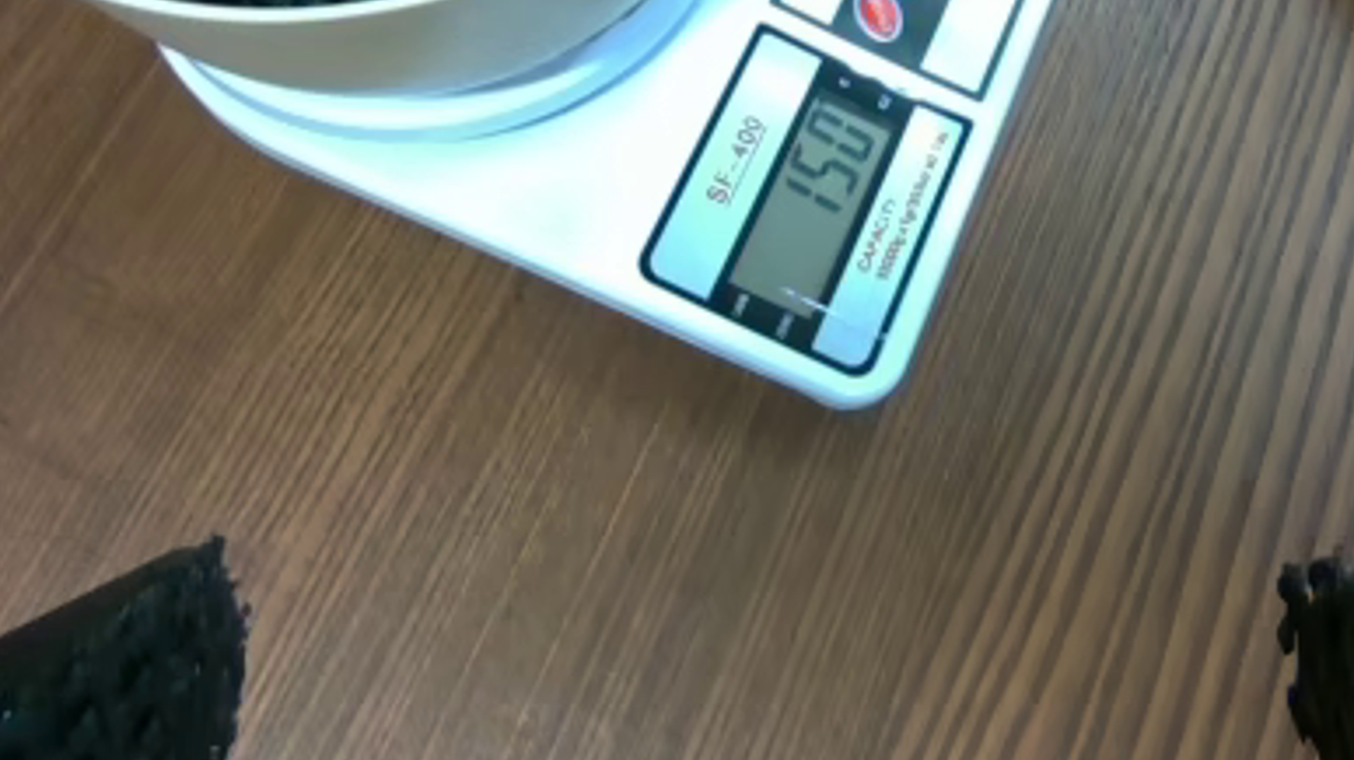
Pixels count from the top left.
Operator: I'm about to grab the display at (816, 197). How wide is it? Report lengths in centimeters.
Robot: From the image, the width of the display at (816, 197) is estimated at 2.1 centimeters.
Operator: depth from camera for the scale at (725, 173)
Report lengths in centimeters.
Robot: Looking through the camera, the scale at (725, 173) is about 25.6 centimeters away.
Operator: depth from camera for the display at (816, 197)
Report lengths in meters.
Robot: The range from the camera to the display at (816, 197) is 0.258 meters.
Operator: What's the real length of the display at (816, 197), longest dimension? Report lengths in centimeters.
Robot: The longest side of the display at (816, 197) is approximately 5.0 centimeters.
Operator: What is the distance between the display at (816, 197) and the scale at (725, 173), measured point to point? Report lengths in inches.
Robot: In the real scene, the display at (816, 197) and the scale at (725, 173) are separated by 0.8 inches, point to point.
